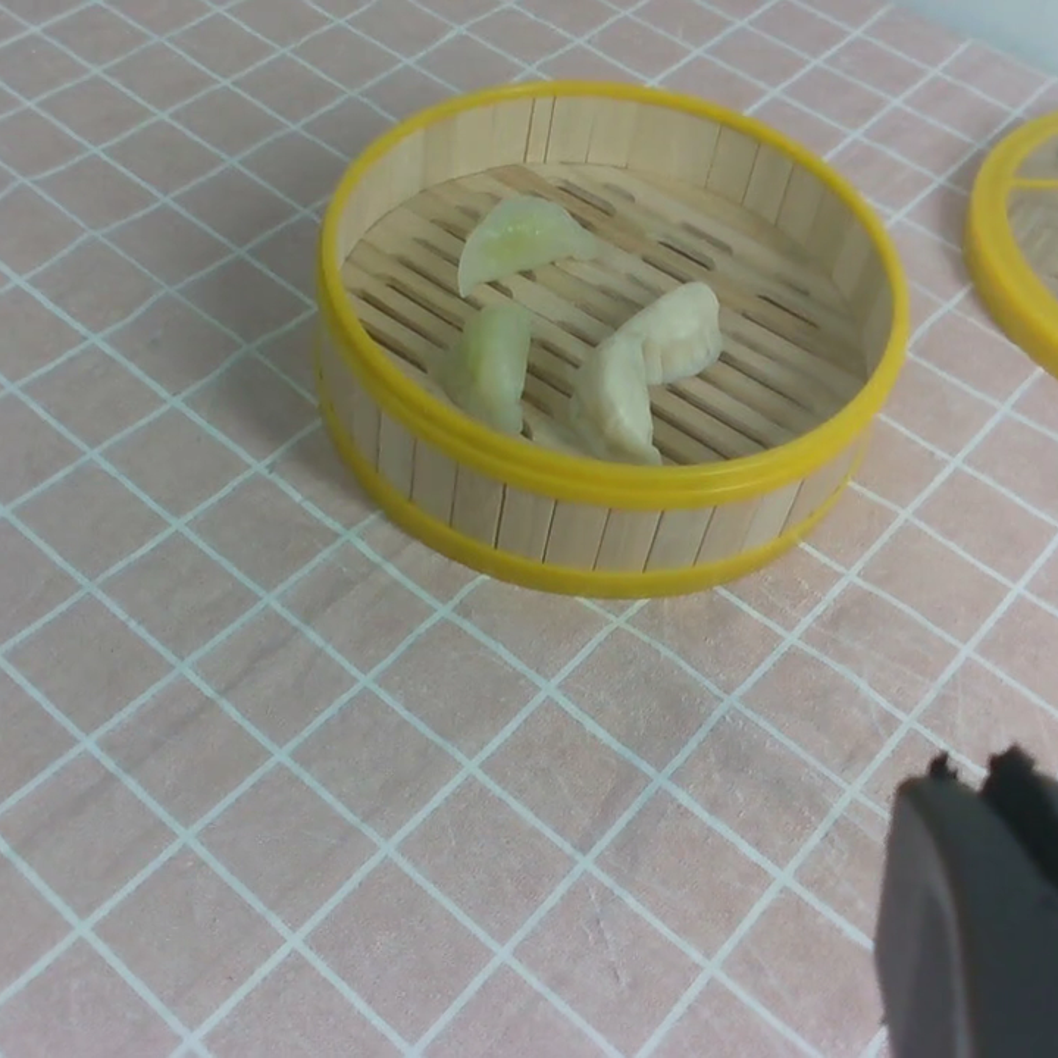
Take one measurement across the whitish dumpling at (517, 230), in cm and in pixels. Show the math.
True span ≈ 2.9 cm
Opposite edges: (508, 198), (529, 270)
Apparent span = sqrt((529 - 508)^2 + (270 - 198)^2) = 75 px
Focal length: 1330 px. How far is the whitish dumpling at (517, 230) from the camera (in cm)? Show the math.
Distance from the camera = focal length * true span / apparent span = 1330 * 2.9 / 75 = 51.4 cm
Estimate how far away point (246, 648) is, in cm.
45.4
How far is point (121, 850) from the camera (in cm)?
41.0
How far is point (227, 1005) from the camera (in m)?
0.384
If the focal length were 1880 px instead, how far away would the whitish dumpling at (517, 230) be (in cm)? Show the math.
Distance from the camera = focal length * true span / apparent span = 1880 * 2.9 / 75 = 72.7 cm
